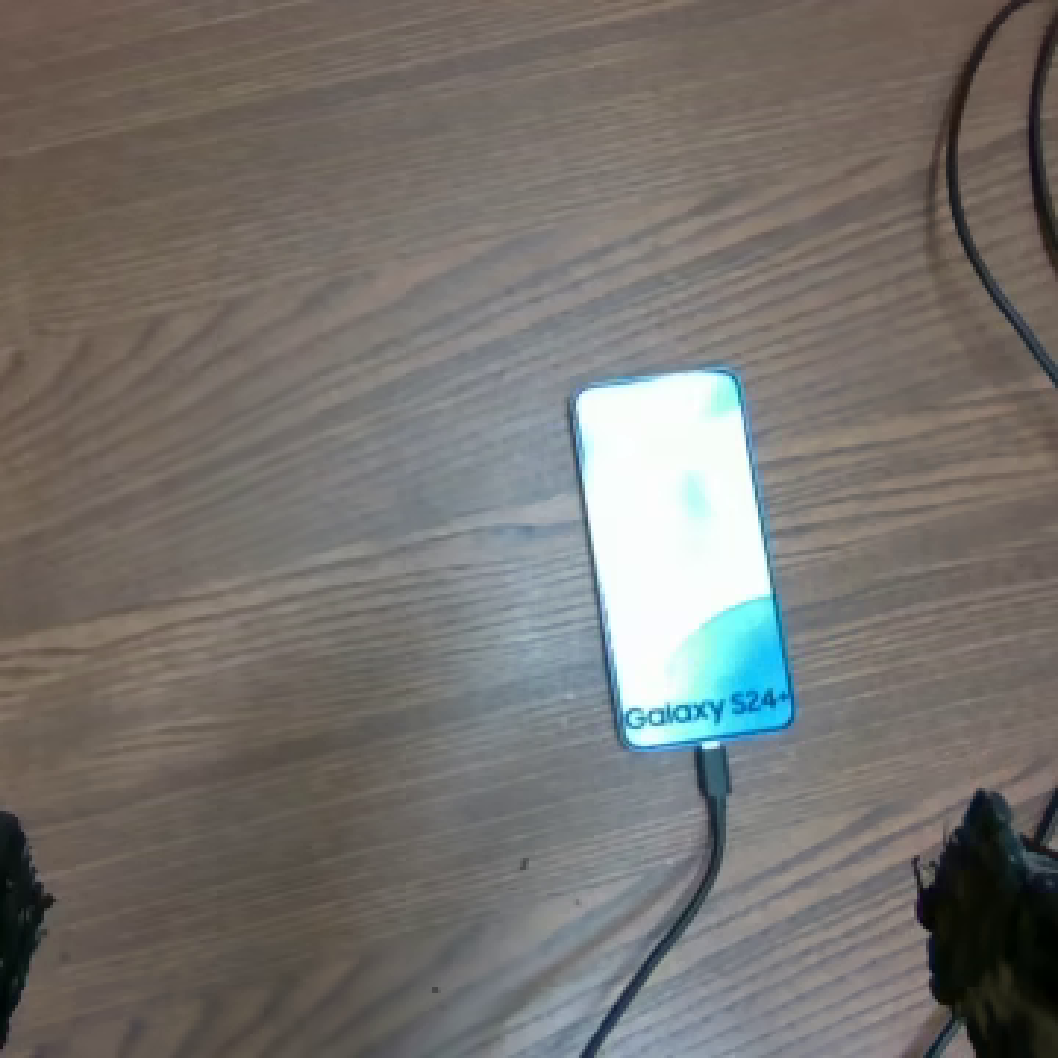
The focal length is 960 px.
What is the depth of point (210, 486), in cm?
40.9
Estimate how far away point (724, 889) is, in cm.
39.9
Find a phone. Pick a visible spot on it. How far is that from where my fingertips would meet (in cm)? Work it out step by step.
Where the fingertips would meet: pixel (493, 869), depth ≈ 9.5 cm
Phone: pixel (665, 442), depth ≈ 41.3 cm
Forward = object depth − fingertip depth = 41.3 − 9.5 = 31.8 cm
Right of the fingertips ≈ 7.1 cm
Down from the fingertips ≈ -7.2 cm
Distance = √(forward² + right² + down²) = √(31.8² + 7.1² + (-7.2)²) = 33.4 cm
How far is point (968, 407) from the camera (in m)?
0.432
